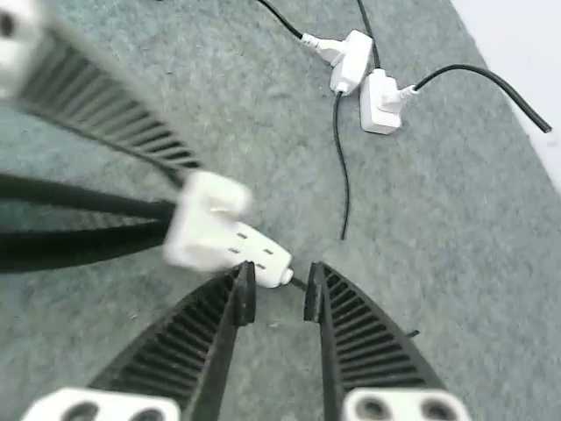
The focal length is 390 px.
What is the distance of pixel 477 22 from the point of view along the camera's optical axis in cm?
44.2

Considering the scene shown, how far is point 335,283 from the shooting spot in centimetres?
12.6

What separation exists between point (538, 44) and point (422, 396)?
1.471 feet

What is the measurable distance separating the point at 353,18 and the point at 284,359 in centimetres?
32.1

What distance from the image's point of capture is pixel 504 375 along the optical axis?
0.35m

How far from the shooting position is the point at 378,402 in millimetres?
72

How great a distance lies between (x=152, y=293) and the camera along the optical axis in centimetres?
26.4

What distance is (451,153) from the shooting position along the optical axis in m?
0.40

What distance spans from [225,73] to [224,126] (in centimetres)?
4.7

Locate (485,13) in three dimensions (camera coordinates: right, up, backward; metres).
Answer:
(0.213, 0.215, -0.431)

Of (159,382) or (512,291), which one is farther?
(512,291)

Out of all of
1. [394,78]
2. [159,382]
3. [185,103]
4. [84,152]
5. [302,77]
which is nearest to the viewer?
[159,382]

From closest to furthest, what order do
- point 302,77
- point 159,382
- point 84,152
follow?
point 159,382 < point 84,152 < point 302,77

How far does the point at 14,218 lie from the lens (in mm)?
245

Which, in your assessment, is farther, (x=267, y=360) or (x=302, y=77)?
(x=302, y=77)

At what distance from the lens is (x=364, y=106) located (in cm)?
35.8

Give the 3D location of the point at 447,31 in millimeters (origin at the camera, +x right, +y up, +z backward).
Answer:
(175, 198, -438)

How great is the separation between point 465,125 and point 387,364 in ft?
1.26

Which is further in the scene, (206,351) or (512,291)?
(512,291)

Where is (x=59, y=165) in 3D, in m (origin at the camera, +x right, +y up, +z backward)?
(-0.151, 0.030, -0.261)

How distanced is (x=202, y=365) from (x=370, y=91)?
0.31 m

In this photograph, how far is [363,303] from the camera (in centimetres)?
11.1

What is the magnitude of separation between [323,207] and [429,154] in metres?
0.13
